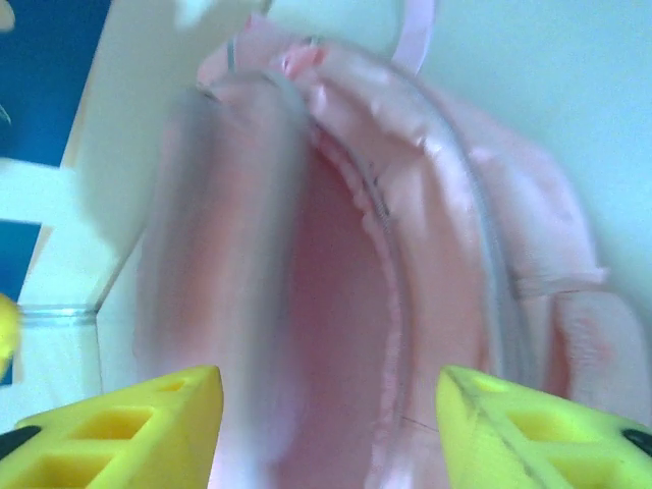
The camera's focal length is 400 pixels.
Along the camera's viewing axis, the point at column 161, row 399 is 7.4cm out.
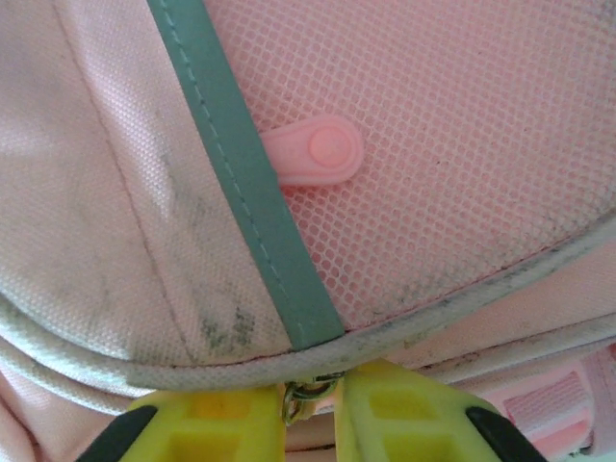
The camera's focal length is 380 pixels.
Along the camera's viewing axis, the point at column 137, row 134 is 7.5cm out.
